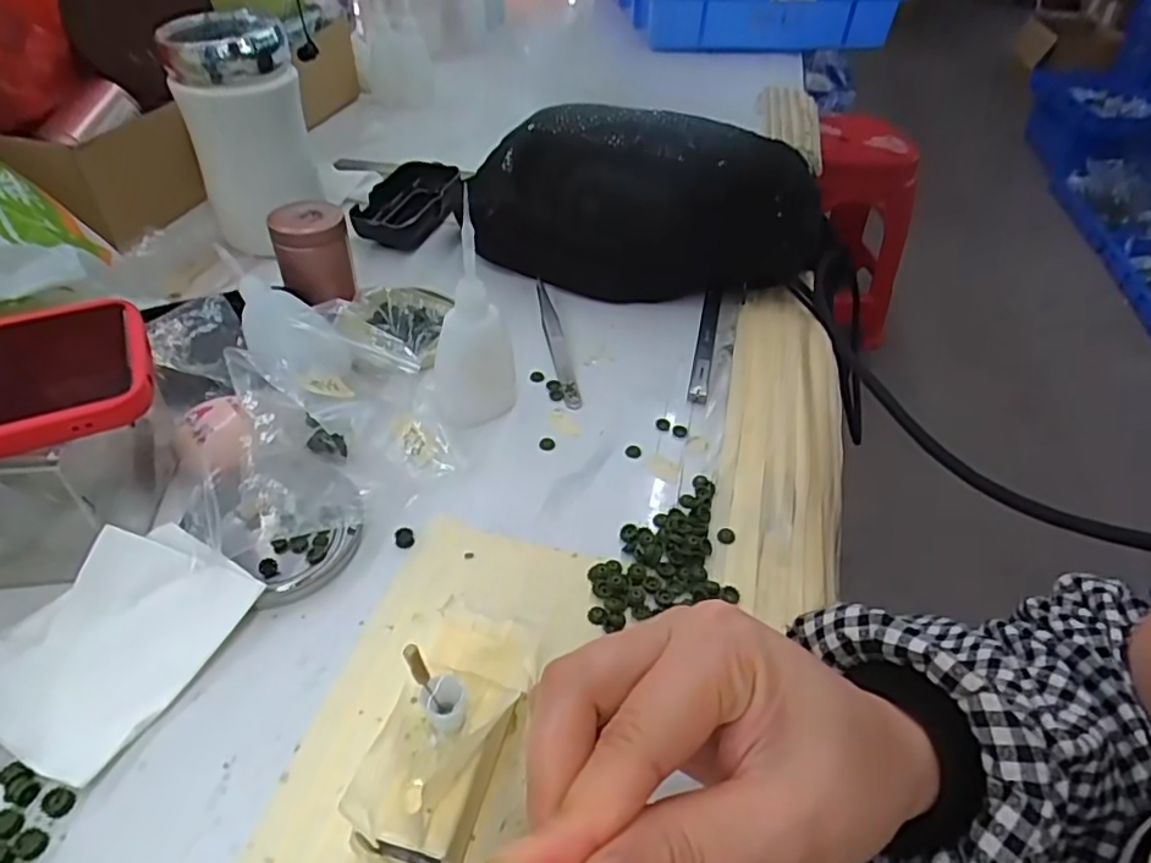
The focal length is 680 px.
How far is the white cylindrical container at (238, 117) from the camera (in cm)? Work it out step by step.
Edges: (200, 12), (273, 255)
Physical size parallel to the image plane ≈ 17.2 cm
Size in pixels = √((273 - 200)² + (255 - 12)²) = 254 px
Distance = focal length × physical size / size in pixels = 680 × 17.2 / 254 = 46.0 cm
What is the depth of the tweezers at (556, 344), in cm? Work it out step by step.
Edges: (539, 279), (575, 409)
Physical size parallel to the image plane ≈ 8.6 cm
Size in pixels = √((575 - 539)² + (409 - 279)²) = 135 px
Distance = focal length × physical size / size in pixels = 680 × 8.6 / 135 = 43.3 cm
